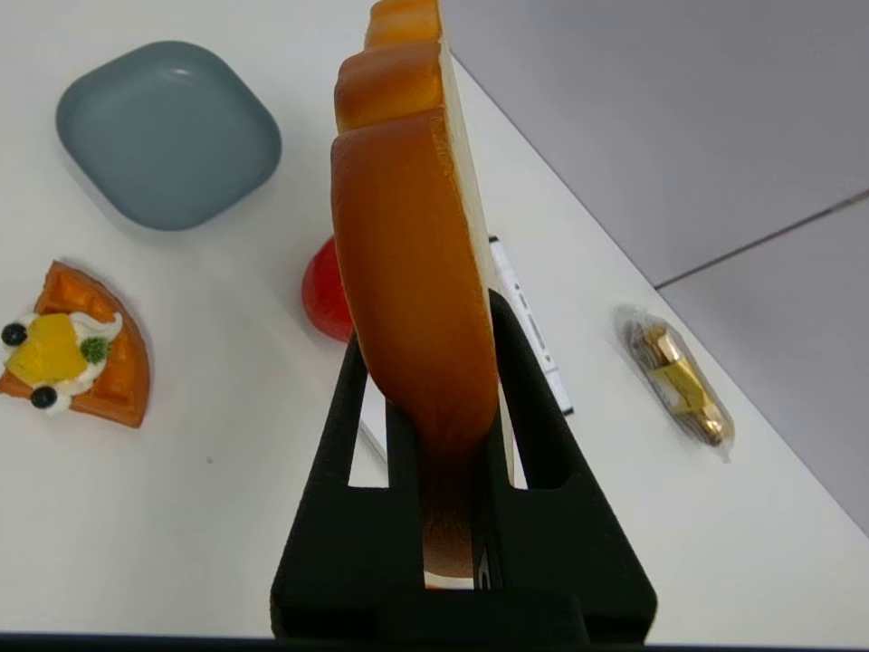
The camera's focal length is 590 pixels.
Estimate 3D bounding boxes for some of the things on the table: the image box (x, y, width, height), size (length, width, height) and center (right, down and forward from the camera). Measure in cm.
1. gray square plate: [56, 42, 226, 188]; [13.2, 12.8, 2.0]; [-18.7, -13.9, 40.9] cm
2. wrapped snack packet: [622, 311, 113, 145]; [12.8, 3.2, 4.0]; [19.7, 5.0, 50.3] cm

